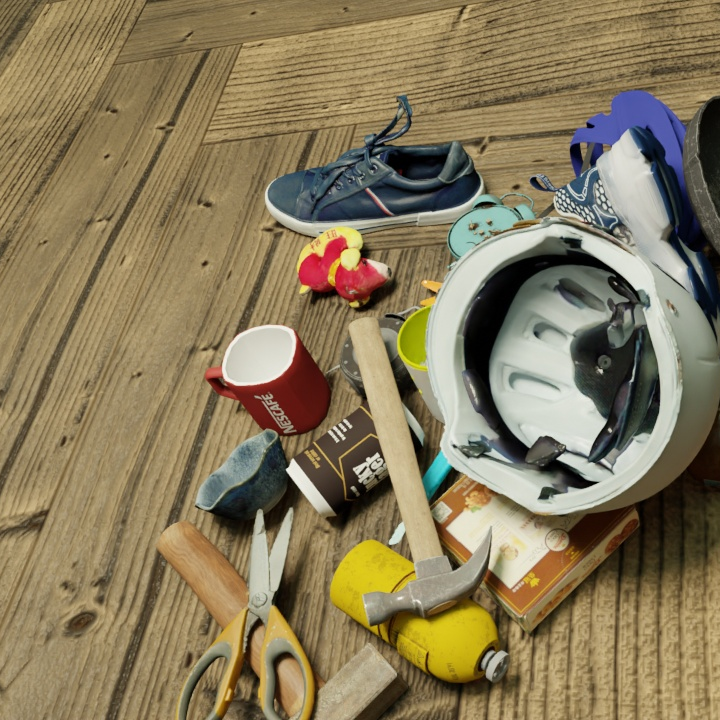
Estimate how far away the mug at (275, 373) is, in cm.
98.6
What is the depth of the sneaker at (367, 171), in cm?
113.8
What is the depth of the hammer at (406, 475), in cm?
84.9
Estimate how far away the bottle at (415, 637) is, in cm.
79.2
